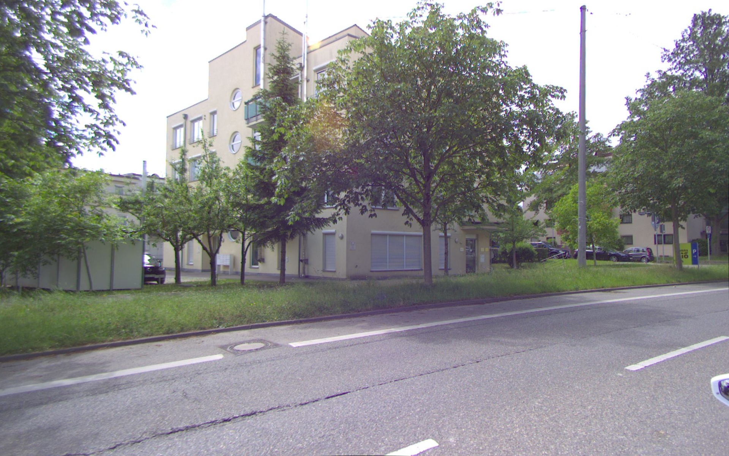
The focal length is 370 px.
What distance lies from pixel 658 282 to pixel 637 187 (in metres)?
5.99

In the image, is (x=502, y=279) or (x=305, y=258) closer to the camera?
(x=502, y=279)

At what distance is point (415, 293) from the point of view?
9700 mm

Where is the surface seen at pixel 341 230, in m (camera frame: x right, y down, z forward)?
(-1.31, -0.01, 19.17)

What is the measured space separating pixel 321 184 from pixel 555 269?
10309mm

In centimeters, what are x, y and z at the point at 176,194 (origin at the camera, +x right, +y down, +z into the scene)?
(-774, -140, 1517)

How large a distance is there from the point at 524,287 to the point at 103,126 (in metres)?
11.6

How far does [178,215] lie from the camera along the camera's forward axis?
13568 millimetres

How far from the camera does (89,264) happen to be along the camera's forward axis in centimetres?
1361

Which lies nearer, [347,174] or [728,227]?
[347,174]

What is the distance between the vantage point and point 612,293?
11.0 metres

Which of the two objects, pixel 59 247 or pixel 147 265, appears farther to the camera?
pixel 147 265

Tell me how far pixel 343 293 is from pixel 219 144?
809 inches

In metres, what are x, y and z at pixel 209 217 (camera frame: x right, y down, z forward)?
(-5.52, -0.43, 13.06)

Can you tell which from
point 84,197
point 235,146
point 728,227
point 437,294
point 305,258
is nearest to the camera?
point 437,294

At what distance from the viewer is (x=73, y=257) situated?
1139cm

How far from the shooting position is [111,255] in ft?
45.7

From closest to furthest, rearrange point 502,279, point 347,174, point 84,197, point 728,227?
point 347,174, point 502,279, point 84,197, point 728,227

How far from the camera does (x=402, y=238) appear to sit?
2127cm

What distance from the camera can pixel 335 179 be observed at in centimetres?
1176

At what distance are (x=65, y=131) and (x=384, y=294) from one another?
7549 mm

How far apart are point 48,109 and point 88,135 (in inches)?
40.7

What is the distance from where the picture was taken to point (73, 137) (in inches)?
310
